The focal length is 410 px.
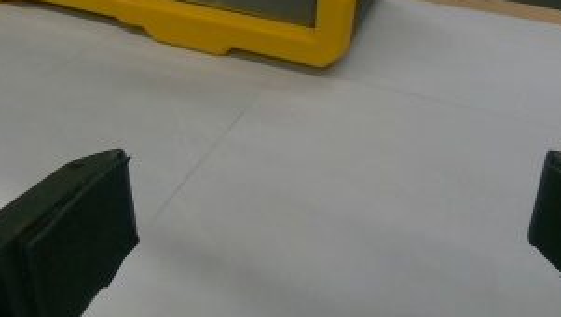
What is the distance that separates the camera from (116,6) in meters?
0.266

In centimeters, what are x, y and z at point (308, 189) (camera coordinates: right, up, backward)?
(1.2, -1.3, -17.7)

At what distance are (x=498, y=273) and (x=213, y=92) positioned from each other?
0.165 m

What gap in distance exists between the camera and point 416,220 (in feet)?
0.539

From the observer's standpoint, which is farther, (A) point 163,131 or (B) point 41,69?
(B) point 41,69

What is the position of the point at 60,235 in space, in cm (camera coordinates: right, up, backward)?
(-3.4, -1.2, -6.4)

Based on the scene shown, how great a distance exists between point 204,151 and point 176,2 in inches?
4.60

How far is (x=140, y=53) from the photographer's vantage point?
0.261 metres

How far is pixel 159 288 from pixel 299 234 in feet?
0.178

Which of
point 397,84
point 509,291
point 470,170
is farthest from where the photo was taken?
point 397,84

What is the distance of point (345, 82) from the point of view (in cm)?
24.0

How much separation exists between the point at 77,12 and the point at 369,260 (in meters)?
0.279

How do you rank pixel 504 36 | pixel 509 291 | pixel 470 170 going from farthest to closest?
pixel 504 36
pixel 470 170
pixel 509 291

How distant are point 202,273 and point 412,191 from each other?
9.5cm

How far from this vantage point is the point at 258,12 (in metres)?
0.241

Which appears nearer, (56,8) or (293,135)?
(293,135)

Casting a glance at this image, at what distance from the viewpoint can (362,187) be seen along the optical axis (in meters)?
0.178

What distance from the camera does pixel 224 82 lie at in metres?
0.237

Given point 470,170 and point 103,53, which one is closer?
point 470,170

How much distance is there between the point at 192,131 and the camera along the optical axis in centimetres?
20.4

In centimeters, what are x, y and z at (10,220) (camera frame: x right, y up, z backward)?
(-3.9, -0.9, -6.1)

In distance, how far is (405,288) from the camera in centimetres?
14.2

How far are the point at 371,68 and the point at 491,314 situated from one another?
0.163 m
